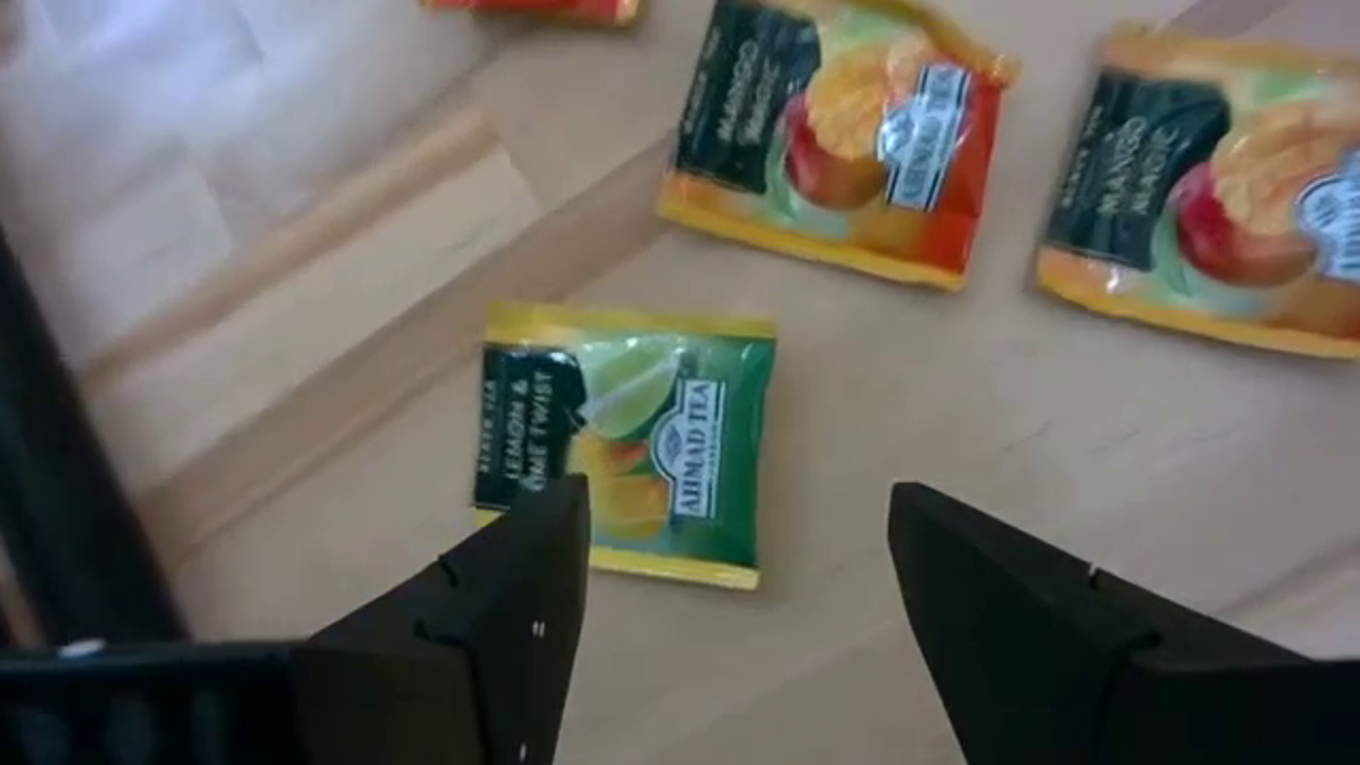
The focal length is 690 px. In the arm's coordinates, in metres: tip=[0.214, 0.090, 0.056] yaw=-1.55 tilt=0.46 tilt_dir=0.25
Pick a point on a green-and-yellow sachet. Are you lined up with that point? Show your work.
Green-and-yellow sachet: pixel (623, 443)
Spot straight below the gripper: (755, 491)
Gap right in the image ≈ -0.033 m
Gap up in the image ≈ 0.012 m
Image right, in the arm's axes = (cos(yaw), sin(yaw)) = (cos(-1.55), sin(-1.55)) = (0.021, -1.000)
Image up, in the arm's axes = (-sin(yaw), cos(yaw)) = (1.000, 0.021)
Move = gap right × image right + gap up × image up = -0.033 × (0.021, -1.000) + 0.012 × (1.000, 0.021) = (0.011, 0.033) m
Goal = tip + move = (0.214, 0.090) + (0.011, 0.033) = (0.225, 0.123) m
Distance to move = √(0.011² + 0.033²) = 0.035 m
Lined up (within 0.02 m)? 0.035 ≥ 0.02, so no
